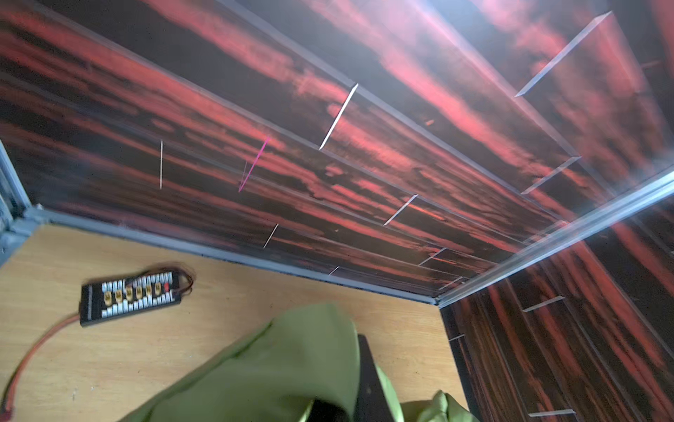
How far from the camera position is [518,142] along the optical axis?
1.410ft

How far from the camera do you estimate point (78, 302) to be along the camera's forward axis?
1.367ft

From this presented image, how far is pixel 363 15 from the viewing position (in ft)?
0.890

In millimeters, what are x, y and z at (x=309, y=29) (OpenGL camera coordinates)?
(-44, 203, -277)

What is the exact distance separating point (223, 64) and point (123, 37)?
4.23 inches

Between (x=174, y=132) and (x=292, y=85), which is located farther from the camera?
(x=174, y=132)

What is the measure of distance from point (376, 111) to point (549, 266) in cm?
71.7

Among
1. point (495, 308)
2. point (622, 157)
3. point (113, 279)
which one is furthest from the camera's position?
point (495, 308)

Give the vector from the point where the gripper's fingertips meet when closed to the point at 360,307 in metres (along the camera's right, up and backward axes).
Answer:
(0.043, -0.216, -0.639)

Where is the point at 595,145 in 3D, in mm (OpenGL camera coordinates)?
(478, 126, -455)

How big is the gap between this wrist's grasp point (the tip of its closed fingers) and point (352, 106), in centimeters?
32.1

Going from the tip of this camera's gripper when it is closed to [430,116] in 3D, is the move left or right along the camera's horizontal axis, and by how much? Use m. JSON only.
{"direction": "right", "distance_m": 0.132}

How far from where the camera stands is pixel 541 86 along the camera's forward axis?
13.91 inches

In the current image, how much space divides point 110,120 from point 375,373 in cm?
47.5

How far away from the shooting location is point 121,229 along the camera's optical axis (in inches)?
20.03

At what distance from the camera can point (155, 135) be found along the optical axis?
0.361 metres

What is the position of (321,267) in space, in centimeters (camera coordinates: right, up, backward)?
(-7.7, -14.6, -70.2)

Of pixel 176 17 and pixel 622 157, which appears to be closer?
pixel 176 17

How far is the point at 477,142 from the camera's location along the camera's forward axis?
0.419 meters

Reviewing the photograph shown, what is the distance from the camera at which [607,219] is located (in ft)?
2.024

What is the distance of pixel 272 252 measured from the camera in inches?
24.38

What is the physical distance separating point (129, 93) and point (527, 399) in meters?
1.070

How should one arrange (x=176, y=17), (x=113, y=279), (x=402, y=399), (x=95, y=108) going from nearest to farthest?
(x=176, y=17) → (x=95, y=108) → (x=113, y=279) → (x=402, y=399)

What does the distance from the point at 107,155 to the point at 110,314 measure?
26.0 centimetres

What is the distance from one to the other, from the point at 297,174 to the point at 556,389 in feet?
2.705

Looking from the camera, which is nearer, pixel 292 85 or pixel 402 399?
pixel 292 85

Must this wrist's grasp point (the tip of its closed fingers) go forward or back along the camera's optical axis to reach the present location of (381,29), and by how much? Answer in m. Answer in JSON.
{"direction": "forward", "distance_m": 0.187}
